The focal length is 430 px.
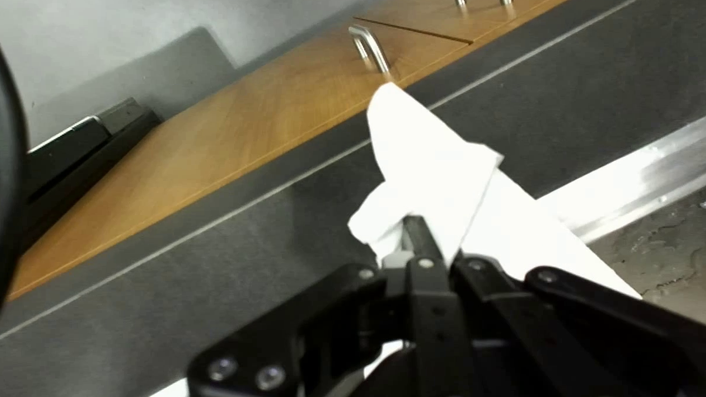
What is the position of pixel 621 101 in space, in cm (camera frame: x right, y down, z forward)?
(10.2, -3.7, 16.4)

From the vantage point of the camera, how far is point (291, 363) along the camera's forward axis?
8.9 cm

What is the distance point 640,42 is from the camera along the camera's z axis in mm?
155

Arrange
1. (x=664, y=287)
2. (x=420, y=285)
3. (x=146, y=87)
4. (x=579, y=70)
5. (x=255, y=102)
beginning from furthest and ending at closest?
(x=146, y=87) → (x=255, y=102) → (x=664, y=287) → (x=579, y=70) → (x=420, y=285)

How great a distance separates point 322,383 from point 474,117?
107 millimetres

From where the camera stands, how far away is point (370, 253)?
0.584 ft

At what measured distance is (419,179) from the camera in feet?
0.571

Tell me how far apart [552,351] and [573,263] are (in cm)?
10.5

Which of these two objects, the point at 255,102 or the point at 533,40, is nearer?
the point at 533,40

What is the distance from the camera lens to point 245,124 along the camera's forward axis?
17.61 inches

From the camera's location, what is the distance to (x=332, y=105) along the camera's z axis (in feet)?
1.120

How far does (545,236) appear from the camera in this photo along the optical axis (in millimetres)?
177

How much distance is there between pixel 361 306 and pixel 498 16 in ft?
0.941

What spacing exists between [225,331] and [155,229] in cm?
5.5

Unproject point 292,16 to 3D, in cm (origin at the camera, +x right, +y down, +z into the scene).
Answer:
(-12.8, -38.5, 91.3)

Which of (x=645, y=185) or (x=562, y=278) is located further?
(x=645, y=185)

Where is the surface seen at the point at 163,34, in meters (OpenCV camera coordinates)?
(-0.391, -0.340, 0.892)

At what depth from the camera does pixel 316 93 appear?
407mm

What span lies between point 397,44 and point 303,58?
0.280 meters

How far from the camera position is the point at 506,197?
0.177 m

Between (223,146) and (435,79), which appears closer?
(435,79)

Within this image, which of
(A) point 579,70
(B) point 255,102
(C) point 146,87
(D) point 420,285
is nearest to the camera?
(D) point 420,285

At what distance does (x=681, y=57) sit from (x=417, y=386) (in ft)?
0.536
